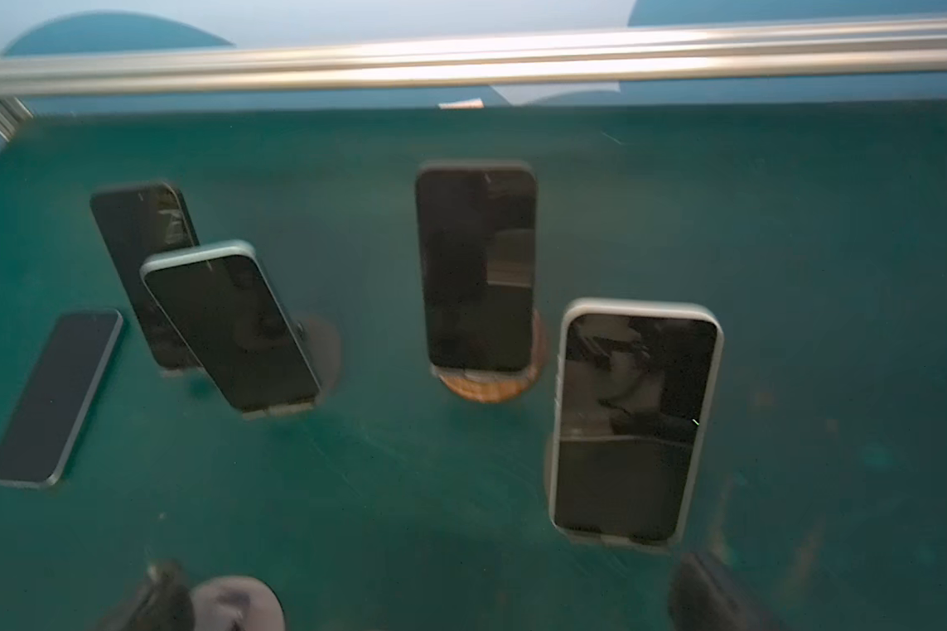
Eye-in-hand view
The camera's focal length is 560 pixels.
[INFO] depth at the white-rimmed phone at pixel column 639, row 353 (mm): 268
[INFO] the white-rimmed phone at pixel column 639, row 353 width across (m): 0.073
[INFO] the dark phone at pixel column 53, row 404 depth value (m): 0.477
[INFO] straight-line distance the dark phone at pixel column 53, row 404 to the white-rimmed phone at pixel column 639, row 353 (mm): 473
